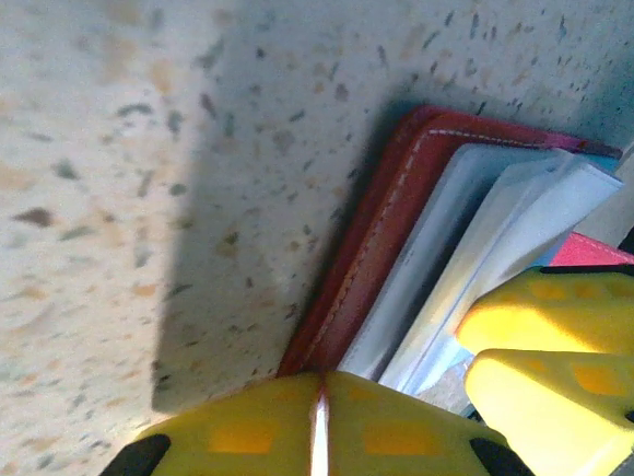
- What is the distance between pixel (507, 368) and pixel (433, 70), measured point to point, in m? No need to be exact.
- approx 0.08 m
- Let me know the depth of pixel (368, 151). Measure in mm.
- Somewhere near 66 mm.
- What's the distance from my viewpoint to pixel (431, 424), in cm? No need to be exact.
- It's roughly 7 cm from the lens.
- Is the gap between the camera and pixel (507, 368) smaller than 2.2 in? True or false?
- false
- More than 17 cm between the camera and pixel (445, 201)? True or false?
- false
